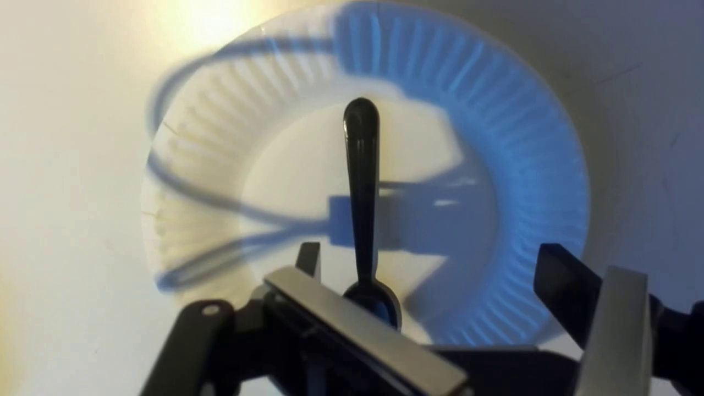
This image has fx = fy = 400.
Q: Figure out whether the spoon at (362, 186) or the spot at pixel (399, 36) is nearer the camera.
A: The spot at pixel (399, 36).
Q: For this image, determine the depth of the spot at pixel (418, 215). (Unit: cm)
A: 21.7 cm.
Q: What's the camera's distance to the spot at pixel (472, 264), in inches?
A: 8.9 in.
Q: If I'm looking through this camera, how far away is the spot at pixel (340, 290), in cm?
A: 23.4 cm.
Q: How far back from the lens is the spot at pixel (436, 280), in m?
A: 0.232 m.
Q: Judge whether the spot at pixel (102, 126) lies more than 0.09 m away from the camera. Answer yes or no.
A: Yes.
